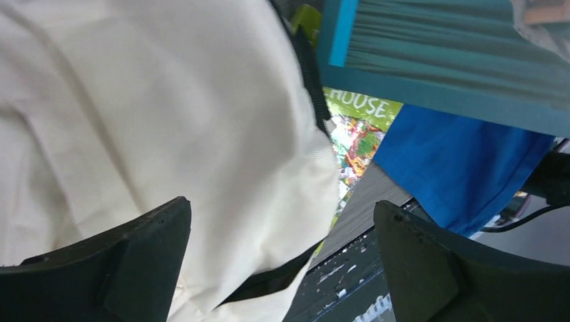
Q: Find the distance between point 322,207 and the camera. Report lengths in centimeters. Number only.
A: 22.8
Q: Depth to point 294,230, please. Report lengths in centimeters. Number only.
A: 23.9
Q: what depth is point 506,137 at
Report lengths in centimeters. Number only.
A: 37.1
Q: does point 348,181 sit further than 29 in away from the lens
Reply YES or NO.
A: NO
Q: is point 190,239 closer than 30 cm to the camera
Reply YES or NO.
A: YES
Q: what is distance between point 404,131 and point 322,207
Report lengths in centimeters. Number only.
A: 17.4
